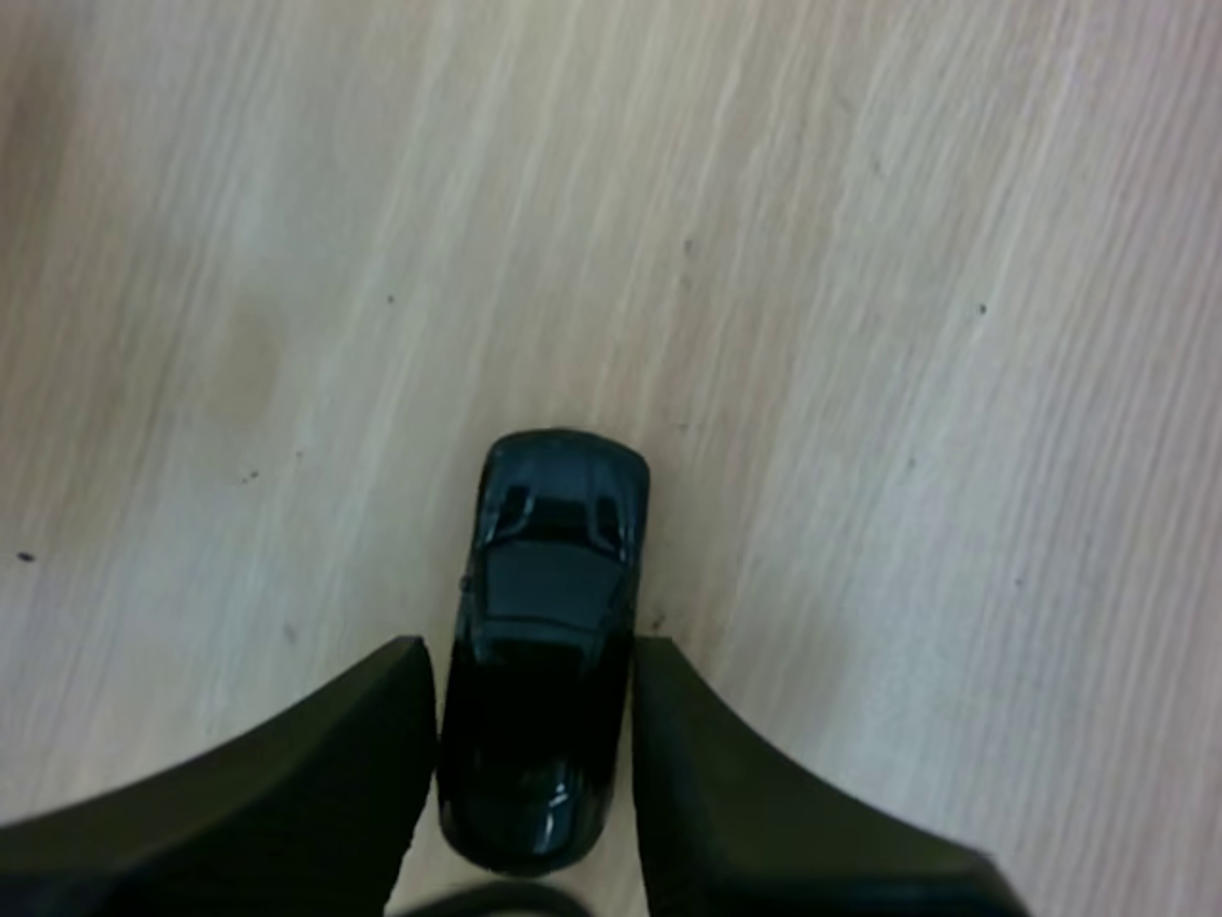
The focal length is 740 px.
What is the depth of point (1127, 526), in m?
0.127
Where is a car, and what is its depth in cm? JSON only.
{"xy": [541, 658], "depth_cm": 10.5}
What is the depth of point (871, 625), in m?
0.128
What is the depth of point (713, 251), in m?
0.129
